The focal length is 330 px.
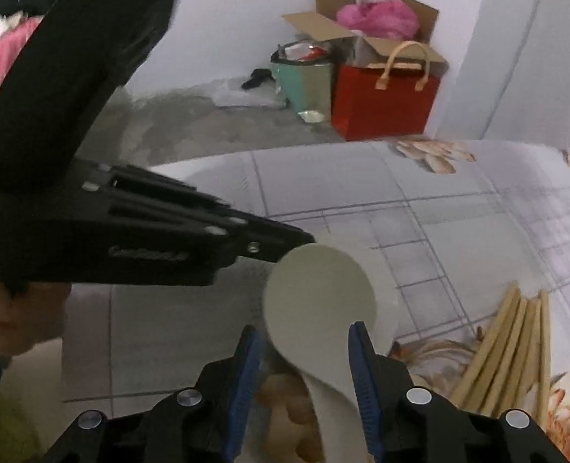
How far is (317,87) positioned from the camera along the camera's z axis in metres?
1.05

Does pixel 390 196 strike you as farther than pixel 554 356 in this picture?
Yes

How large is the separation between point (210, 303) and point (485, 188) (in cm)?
24.9

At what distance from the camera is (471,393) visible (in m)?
0.14

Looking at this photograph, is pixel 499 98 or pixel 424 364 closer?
pixel 424 364

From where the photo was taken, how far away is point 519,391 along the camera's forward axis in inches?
5.57

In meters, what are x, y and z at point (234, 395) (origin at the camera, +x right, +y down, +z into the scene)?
(-0.014, 0.043, 0.078)

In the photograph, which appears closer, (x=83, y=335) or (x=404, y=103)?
(x=83, y=335)

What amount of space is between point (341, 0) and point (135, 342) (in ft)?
4.56

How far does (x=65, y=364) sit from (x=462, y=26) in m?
1.20

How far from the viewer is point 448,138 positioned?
3.661 ft

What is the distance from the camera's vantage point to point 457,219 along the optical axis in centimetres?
22.9

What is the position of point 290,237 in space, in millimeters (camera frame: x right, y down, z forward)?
(2, 3, 152)

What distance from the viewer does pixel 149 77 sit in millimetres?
1225

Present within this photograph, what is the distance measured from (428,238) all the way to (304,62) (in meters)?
0.97

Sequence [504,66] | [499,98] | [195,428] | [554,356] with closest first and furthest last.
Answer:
[195,428] < [554,356] < [504,66] < [499,98]

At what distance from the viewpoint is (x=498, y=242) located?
0.22 m

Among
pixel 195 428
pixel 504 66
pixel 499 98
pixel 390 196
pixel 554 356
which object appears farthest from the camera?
pixel 499 98

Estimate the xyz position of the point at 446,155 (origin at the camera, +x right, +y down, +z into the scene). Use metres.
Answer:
(0.152, -0.075, 0.282)

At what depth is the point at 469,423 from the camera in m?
0.06

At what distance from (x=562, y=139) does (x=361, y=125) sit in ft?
2.31

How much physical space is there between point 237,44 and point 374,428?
143.2 centimetres

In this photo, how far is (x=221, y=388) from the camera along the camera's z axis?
0.08 m
